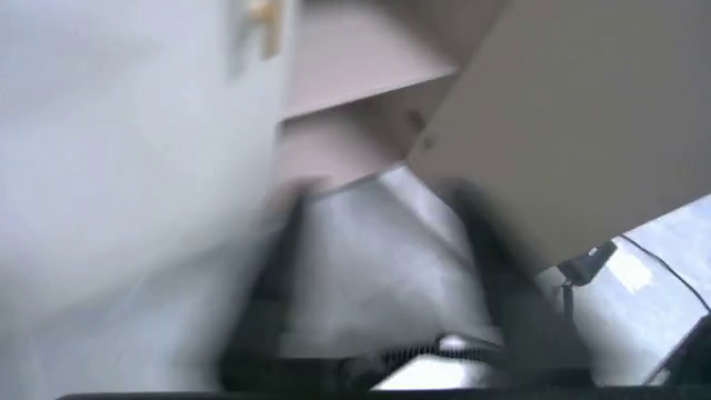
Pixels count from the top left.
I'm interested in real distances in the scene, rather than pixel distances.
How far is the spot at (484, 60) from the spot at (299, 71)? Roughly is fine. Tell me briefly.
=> Estimated: 13 inches.
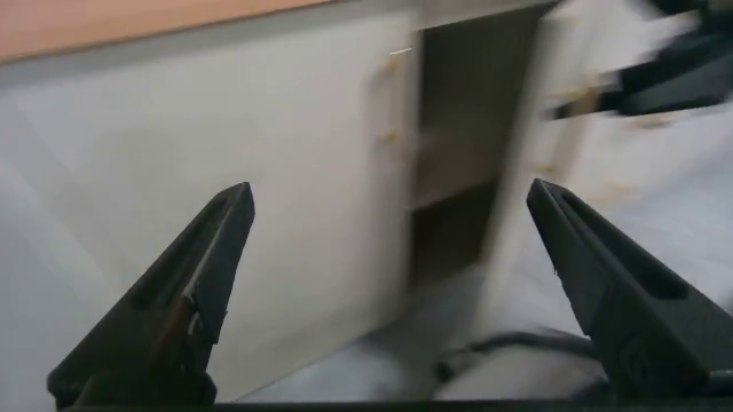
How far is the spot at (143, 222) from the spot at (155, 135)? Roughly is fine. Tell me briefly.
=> Estimated: 4 inches.
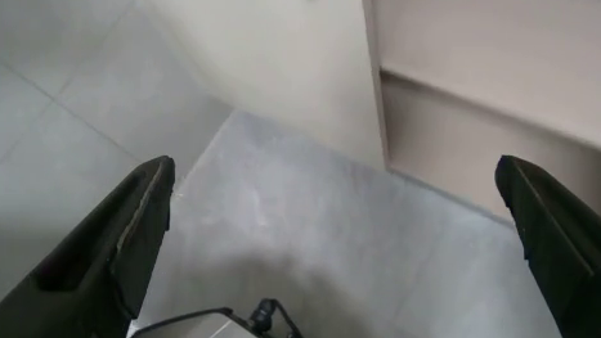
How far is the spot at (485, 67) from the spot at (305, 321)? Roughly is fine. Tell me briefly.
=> Estimated: 22 inches.
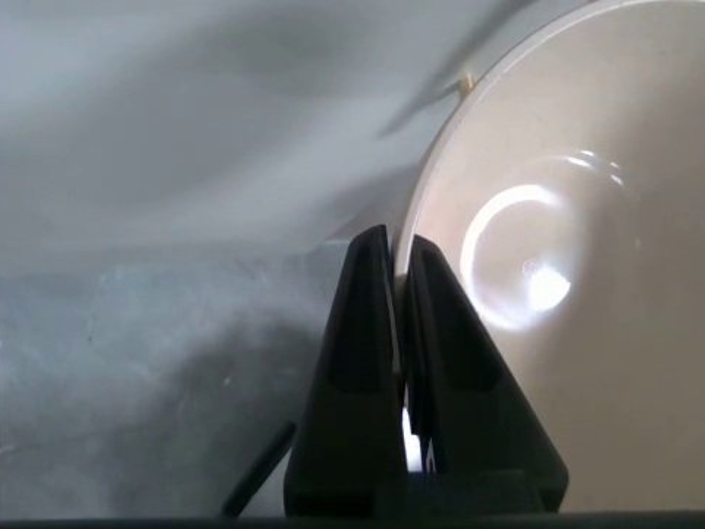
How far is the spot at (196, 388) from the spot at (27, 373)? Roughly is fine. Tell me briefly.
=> Estimated: 8 inches.
